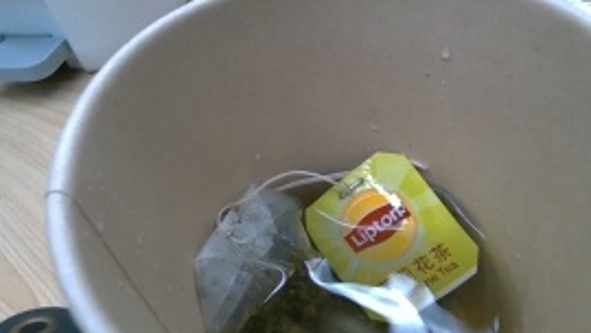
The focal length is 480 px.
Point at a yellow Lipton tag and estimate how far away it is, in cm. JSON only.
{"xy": [381, 224], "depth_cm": 13.7}
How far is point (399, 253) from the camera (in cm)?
13.7
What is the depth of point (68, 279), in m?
0.061
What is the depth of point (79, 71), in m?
0.340
